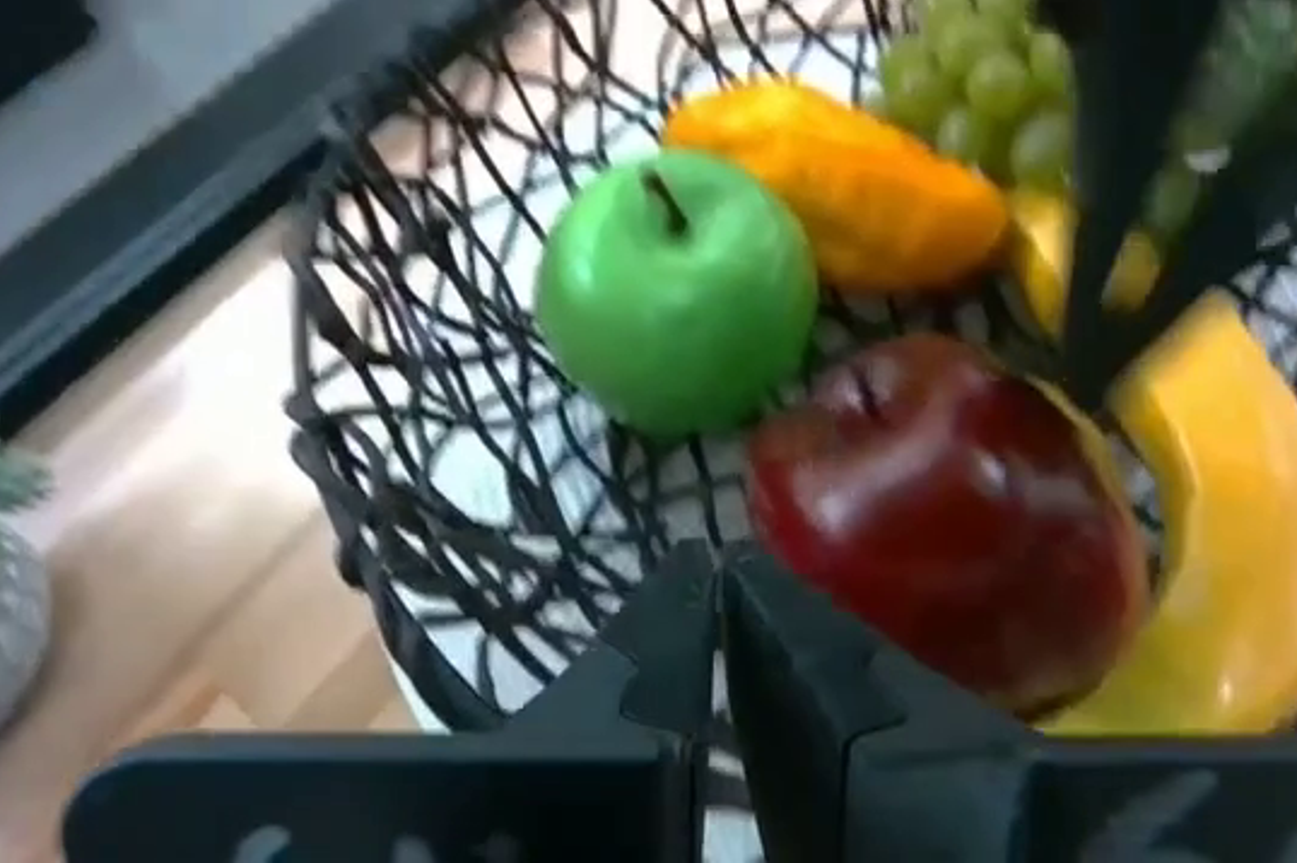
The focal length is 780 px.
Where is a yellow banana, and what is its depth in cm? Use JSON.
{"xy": [1230, 517], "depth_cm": 16.2}
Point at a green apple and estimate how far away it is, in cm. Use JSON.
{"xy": [676, 283], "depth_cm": 19.8}
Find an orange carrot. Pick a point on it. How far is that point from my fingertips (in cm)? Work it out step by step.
Where the fingertips would meet: pixel (718, 572), depth ≈ 11.0 cm
Orange carrot: pixel (857, 174), depth ≈ 23.0 cm
Forward = object depth - fingertip depth = 23.0 - 11.0 = 12.0 cm
Right of the fingertips ≈ 5.2 cm
Down from the fingertips ≈ -9.6 cm
Distance = √(forward² + right² + down²) = √(12.0² + 5.2² + (-9.6)²) = 16.2 cm
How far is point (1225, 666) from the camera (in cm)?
15.2
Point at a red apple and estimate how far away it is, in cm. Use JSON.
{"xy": [955, 517], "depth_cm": 13.7}
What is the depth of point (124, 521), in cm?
28.2
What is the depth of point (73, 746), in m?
0.242
